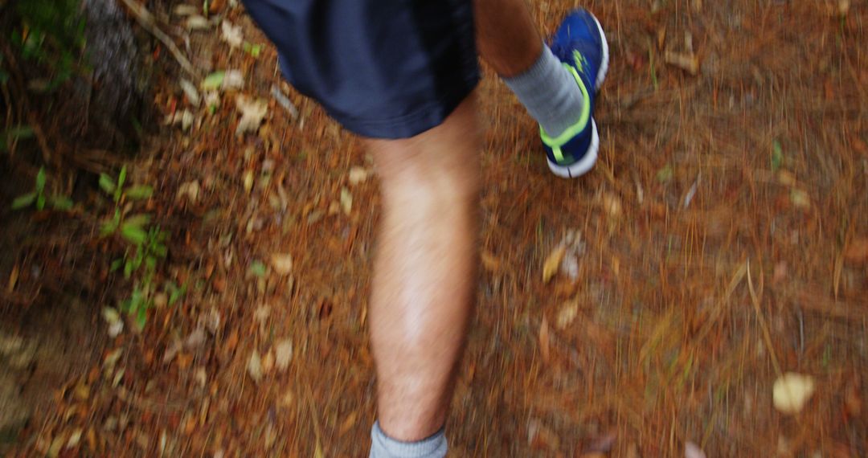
| the gray ankle sock @ 549,93 distance from lens (millimetres) | 1061 |
| sensor-to-blue running shoe distance (millimetres) | 1163 |
| straight-line distance the blue running shoe @ 588,77 to the green leafy plant @ 137,246 (millimetres) | 761 |
